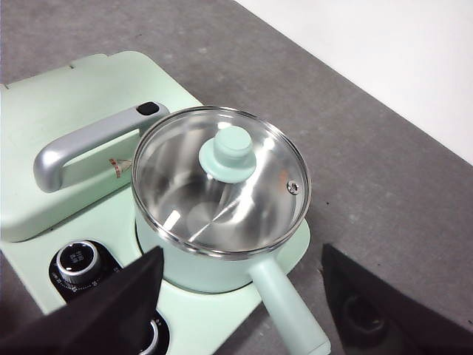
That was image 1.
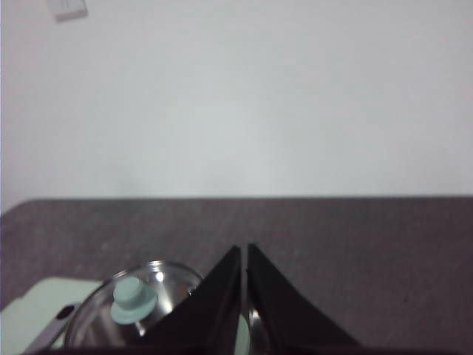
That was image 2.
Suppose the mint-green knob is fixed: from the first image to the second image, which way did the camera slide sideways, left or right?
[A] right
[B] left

[A]

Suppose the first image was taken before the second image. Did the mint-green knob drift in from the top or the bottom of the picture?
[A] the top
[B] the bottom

[A]

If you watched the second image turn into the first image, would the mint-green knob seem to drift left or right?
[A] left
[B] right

[B]

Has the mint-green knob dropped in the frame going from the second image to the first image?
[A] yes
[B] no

[B]

